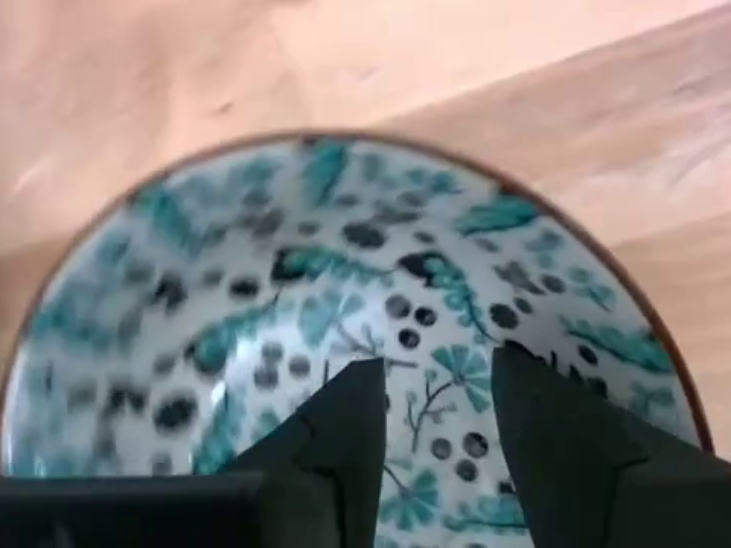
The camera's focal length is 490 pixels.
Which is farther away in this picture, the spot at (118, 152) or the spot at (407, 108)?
spot at (118, 152)
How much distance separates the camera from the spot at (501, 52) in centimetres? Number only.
12.8
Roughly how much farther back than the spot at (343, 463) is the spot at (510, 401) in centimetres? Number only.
2.8
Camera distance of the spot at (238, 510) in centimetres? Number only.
3.6
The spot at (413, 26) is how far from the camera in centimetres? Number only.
13.2
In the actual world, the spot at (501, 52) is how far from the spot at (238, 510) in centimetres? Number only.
12.8
